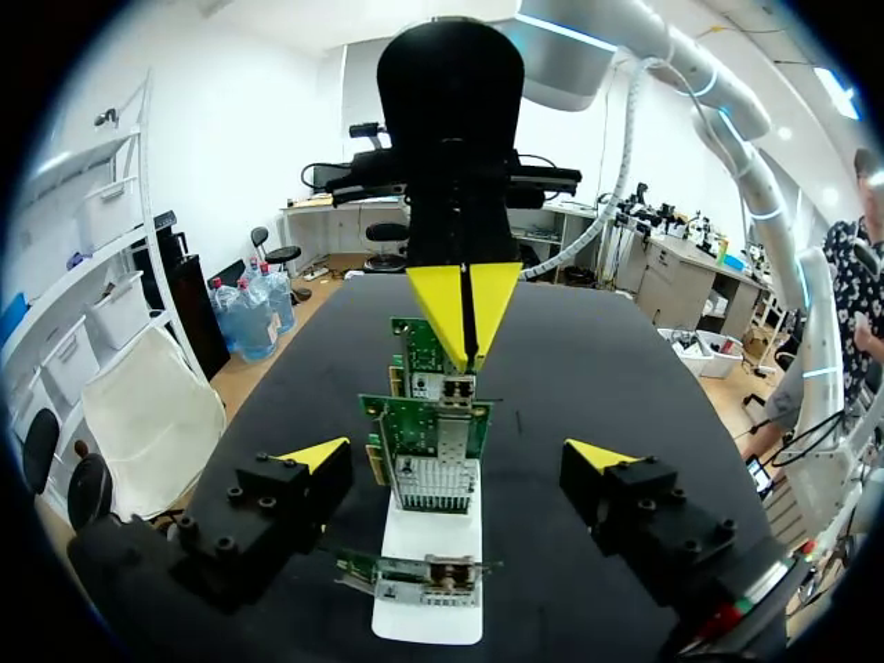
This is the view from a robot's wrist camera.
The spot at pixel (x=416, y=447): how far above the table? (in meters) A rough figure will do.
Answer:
0.11 meters
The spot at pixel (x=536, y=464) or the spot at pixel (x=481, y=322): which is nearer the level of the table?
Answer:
The spot at pixel (x=536, y=464)
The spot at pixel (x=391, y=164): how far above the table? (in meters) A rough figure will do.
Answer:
0.25 meters
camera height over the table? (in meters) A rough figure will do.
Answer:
0.25 meters
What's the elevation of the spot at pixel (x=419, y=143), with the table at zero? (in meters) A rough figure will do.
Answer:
0.26 meters
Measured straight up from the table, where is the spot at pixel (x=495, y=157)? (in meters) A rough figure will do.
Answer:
0.26 meters
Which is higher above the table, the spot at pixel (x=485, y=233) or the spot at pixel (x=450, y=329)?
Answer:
The spot at pixel (x=485, y=233)
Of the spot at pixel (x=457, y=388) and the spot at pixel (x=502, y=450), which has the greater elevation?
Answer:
The spot at pixel (x=457, y=388)
